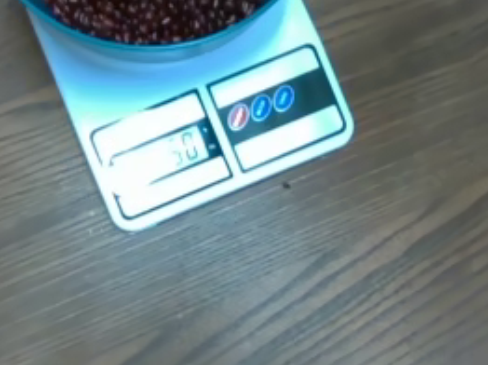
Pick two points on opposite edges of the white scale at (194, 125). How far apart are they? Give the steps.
Physical size ≈ 15.2 cm
Opposite edges: (75, 128), (315, 30)
Apparent size = √((315 - 75)² + (128 - 30)²) = 259 px
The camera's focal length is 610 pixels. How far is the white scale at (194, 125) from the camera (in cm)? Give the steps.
Distance = focal length × physical size / apparent size = 610 × 15.2 / 259 = 35.8 cm
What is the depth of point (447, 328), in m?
0.357
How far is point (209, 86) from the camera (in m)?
0.353
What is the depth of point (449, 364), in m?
0.355
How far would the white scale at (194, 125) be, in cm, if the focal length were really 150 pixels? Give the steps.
Distance = focal length × physical size / apparent size = 150 × 15.2 / 259 = 8.8 cm
